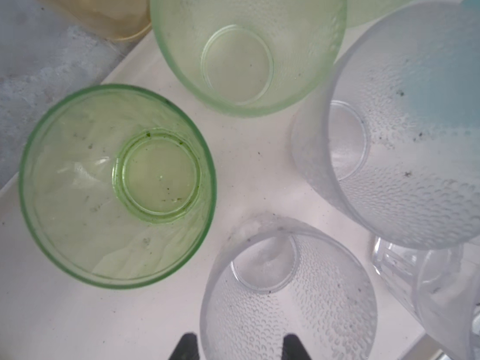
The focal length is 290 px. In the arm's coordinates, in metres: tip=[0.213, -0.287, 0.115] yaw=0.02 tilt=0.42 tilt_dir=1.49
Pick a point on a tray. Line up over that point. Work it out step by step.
Tray: pixel (76, 344)
Going straight down, the gripper lands at: (233, 255)
Gap right in the picture ≈ -0.104 m
Gap up in the picture ≈ -0.053 m
Picture right, in the arm's axes = (cos(yaw), sin(yaw)) = (cos(0.02), sin(0.02)) = (1.000, 0.020)
Picture up, in the arm's axes = (-sin(yaw), cos(yaw)) = (-0.020, 1.000)
Move = gap right * picture right + gap up * picture up = -0.104 * (1.000, 0.020) + (-0.053) * (-0.020, 1.000) = (-0.103, -0.055) m
Target = tip + move = (0.213, -0.287) + (-0.103, -0.055) = (0.110, -0.342) m
Distance to move = sqrt((-0.103)^2 + (-0.055)^2) = 0.117 m
Lined up before the move (within 0.02 m)? 0.117 >= 0.02, so no
